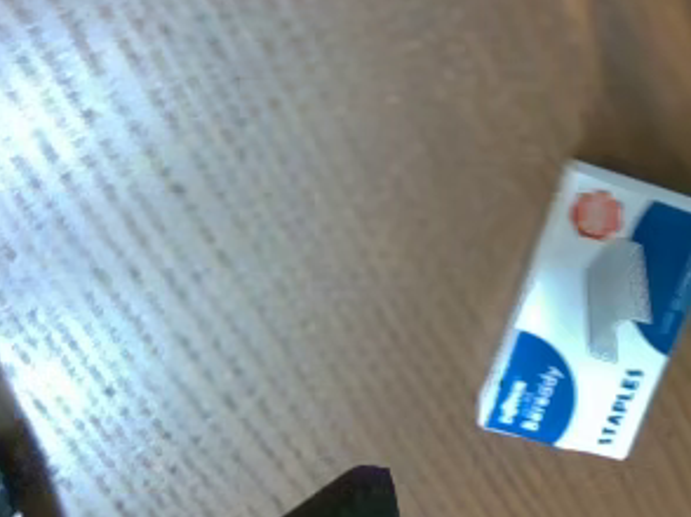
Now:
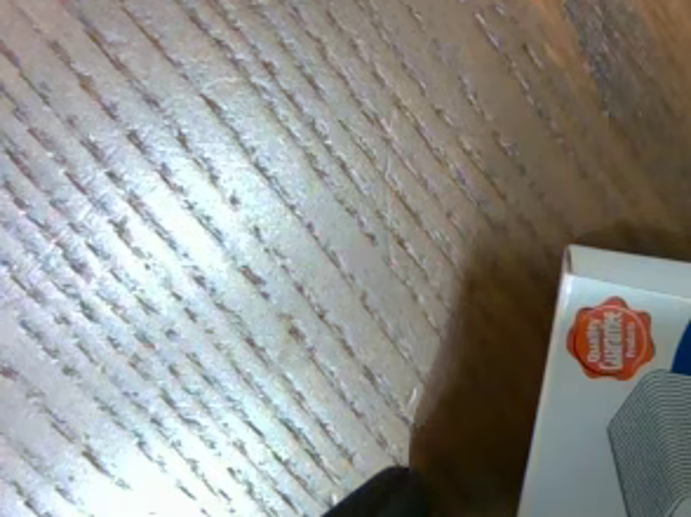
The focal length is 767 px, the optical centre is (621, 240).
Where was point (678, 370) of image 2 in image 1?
[633, 239]
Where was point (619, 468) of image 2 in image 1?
[588, 296]
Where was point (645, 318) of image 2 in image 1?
[619, 205]
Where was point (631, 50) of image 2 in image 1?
[626, 44]
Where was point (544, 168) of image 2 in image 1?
[561, 108]
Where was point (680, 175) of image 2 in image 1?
[643, 126]
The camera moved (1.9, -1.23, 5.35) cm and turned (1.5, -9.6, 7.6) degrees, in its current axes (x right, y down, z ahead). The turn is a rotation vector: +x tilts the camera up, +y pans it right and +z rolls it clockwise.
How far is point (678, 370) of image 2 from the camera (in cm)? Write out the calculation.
Same point in image 1: (633, 239)
Lens distortion: small
Corrected for the turn = (633, 239) rotated by (-1.5, 9.6, -7.6) degrees = (764, 249)
Shift in y = 249 - 370 = -121 px
Pixels from centre = 249 - 240 = 9 px
Depth = (focal length * move down - pixels from centre * move ahead) / shift = (767 * (-1.23) - 9 * 5.35) / (-121) = (-943.41 - 48.15) / (-121) = -991.56 / (-121) = 8.2 cm
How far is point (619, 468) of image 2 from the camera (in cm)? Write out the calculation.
Same point in image 1: (588, 296)
Lens distortion: small
Corrected for the turn = (588, 296) rotated by (-1.5, 9.6, -7.6) degrees = (726, 312)
Shift in y = 312 - 468 = -156 px
Pixels from centre = 312 - 240 = 72 px
Depth = (focal length * move down - pixels from centre * move ahead) / shift = (767 * (-1.23) - 72 * 5.35) / (-156) = (-943.41 - 385.2) / (-156) = -1328.61 / (-156) = 8.5 cm
